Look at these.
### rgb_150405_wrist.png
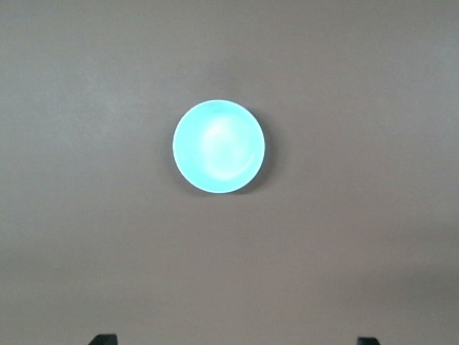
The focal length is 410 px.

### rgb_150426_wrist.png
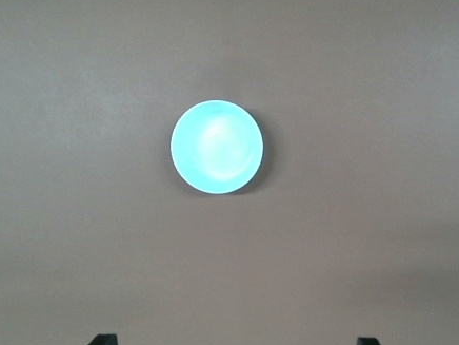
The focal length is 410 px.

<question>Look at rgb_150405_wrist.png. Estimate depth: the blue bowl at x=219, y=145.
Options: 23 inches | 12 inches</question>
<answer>23 inches</answer>
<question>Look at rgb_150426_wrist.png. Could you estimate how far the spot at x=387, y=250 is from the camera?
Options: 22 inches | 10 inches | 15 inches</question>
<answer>22 inches</answer>
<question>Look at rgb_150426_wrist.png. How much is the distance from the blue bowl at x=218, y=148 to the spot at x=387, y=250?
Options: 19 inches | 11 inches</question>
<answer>11 inches</answer>
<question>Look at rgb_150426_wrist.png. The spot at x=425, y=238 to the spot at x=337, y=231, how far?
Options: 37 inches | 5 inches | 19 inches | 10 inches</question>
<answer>5 inches</answer>
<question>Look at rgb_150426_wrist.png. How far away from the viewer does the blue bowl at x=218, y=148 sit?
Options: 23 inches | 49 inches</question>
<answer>23 inches</answer>
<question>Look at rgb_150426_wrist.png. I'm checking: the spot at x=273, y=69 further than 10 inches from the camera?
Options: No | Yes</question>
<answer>Yes</answer>
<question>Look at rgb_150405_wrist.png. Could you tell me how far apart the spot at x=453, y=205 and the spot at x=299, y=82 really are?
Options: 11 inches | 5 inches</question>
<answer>11 inches</answer>
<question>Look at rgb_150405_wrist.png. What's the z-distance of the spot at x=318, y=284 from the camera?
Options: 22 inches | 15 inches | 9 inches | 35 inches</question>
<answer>22 inches</answer>
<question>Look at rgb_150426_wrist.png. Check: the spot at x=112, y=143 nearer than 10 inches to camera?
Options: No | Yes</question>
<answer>No</answer>
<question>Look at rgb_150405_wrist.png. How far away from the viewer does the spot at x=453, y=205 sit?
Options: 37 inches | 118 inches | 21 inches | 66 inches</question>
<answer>21 inches</answer>
